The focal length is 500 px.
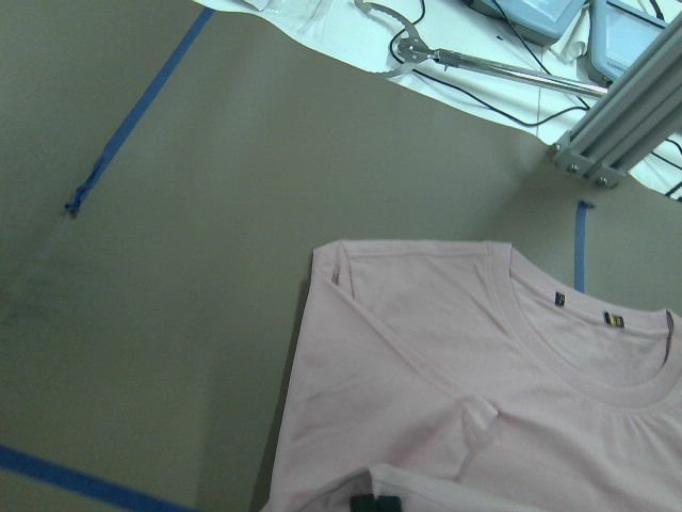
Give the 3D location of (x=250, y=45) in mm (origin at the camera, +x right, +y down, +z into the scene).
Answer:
(-85, -201, 466)

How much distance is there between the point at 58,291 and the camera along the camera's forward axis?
1.039 feet

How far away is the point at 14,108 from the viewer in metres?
0.372

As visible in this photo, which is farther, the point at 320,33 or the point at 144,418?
the point at 320,33

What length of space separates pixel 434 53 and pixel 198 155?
0.407 m

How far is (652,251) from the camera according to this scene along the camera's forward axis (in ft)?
1.564

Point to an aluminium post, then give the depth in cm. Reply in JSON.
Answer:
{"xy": [628, 107], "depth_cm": 41.8}

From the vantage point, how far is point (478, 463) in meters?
0.334

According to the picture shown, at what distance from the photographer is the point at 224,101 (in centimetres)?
42.7

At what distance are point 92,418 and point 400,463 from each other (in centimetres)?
18.9

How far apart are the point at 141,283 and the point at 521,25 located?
0.694m

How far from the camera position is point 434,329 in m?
0.374

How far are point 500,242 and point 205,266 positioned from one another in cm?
24.9

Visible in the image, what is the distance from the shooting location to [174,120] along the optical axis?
1.326ft

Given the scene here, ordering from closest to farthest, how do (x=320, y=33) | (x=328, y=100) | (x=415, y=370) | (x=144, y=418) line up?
1. (x=144, y=418)
2. (x=415, y=370)
3. (x=328, y=100)
4. (x=320, y=33)

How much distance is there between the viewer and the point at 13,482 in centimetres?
26.3

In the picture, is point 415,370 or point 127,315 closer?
point 127,315

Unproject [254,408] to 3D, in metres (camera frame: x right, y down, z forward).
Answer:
(-0.055, 0.094, 0.315)
